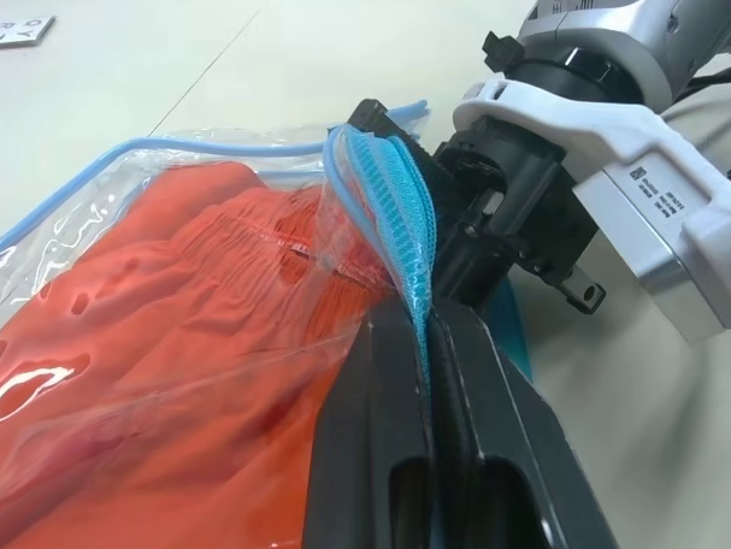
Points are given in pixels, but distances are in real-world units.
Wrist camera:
> Checking: how far is point <659, 282> from point <398, 313>?
I get 7.6 cm.
> Estimate how far from the lens point <659, 282> is.
Depth: 11.5 cm.
> Okay, point <517, 377> versus point <565, 25>: which one's closer to the camera?
Point <517, 377> is the nearer one.
> What's the camera depth reading for point <577, 295>?
It's roughly 18.6 cm from the lens.
